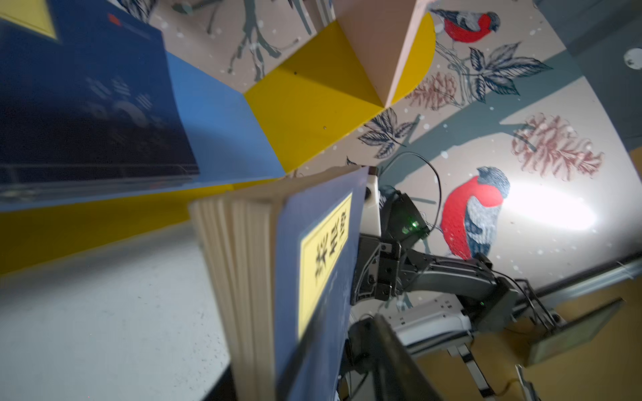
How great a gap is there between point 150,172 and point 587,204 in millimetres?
1028

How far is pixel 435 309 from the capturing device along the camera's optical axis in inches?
19.06

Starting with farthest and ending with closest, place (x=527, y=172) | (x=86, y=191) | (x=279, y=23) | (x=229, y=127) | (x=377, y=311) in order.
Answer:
1. (x=377, y=311)
2. (x=527, y=172)
3. (x=279, y=23)
4. (x=229, y=127)
5. (x=86, y=191)

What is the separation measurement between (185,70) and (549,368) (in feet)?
4.284

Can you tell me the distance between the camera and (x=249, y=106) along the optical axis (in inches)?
20.31

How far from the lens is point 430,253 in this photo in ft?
2.538

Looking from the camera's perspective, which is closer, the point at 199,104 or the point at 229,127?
the point at 199,104

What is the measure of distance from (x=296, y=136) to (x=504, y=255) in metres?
0.744

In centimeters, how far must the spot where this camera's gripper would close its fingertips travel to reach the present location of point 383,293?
20.5

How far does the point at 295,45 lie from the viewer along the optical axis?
0.737m

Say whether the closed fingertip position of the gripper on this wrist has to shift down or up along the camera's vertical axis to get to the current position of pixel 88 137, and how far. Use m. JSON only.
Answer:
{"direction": "up", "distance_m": 0.084}

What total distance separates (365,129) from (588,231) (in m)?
0.717

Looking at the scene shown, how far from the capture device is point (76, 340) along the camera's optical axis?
0.711 feet

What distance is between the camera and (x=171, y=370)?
0.893 ft

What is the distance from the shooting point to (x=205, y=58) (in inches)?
23.67

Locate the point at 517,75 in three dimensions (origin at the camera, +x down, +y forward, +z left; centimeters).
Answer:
(-33.1, 66.5, -58.2)

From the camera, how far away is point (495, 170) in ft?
2.294

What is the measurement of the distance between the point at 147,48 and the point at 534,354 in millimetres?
1079

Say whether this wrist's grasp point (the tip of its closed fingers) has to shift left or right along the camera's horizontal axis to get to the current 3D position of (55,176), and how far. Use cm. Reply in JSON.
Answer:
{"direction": "left", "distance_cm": 13.6}

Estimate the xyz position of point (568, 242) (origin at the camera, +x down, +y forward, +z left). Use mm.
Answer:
(133, 680, -752)

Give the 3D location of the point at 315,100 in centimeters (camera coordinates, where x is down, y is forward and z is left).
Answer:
(-19.2, 48.7, 1.0)

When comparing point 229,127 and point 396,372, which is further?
point 229,127

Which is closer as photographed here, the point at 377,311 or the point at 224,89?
the point at 224,89

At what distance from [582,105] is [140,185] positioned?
1.009m

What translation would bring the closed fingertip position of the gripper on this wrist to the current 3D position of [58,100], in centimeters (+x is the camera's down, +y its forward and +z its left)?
(-10.1, 3.4, 14.7)

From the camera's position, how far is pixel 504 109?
2.226 ft

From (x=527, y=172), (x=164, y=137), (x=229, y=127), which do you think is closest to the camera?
(x=164, y=137)
